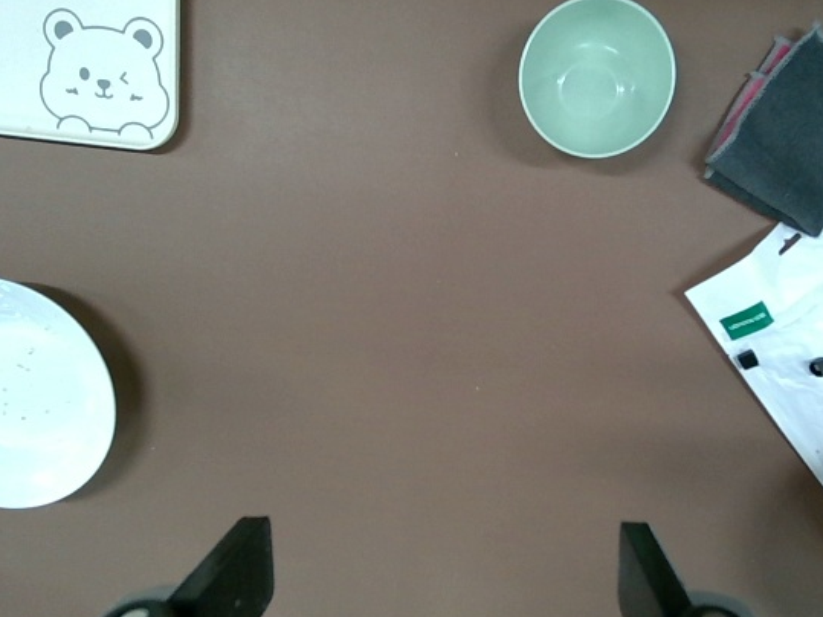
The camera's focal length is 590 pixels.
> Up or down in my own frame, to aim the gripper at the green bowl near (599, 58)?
up
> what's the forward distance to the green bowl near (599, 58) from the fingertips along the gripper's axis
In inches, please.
13.9 in
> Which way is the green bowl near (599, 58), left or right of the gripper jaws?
right
